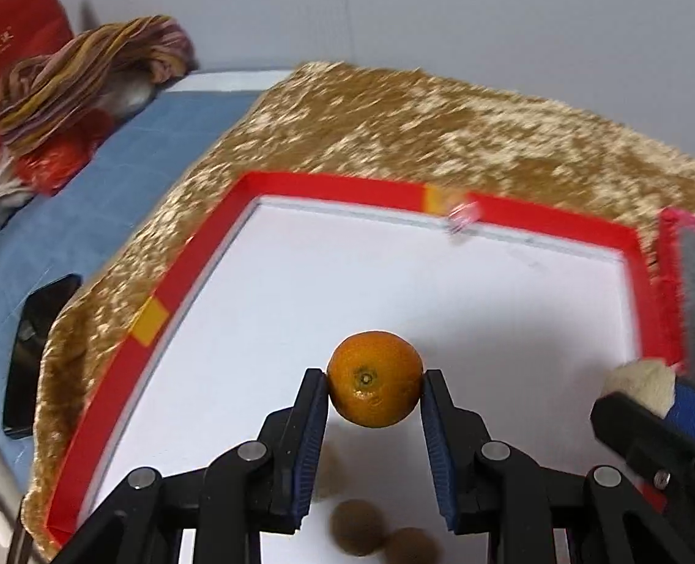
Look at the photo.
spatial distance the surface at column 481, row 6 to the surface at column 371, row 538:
16.2in
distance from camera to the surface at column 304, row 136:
12.5in
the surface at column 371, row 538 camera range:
5.1in
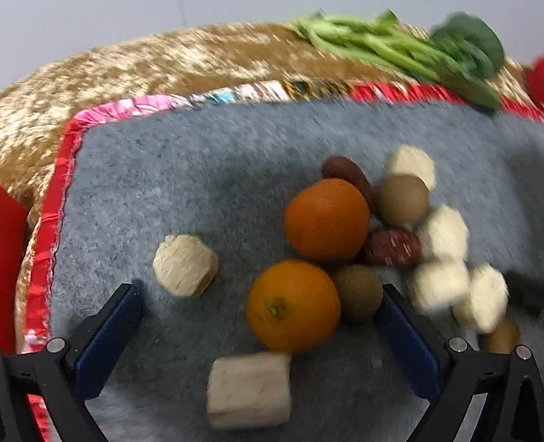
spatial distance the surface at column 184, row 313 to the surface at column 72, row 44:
11.5in
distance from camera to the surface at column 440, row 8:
7.7in
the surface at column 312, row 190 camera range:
4.2in
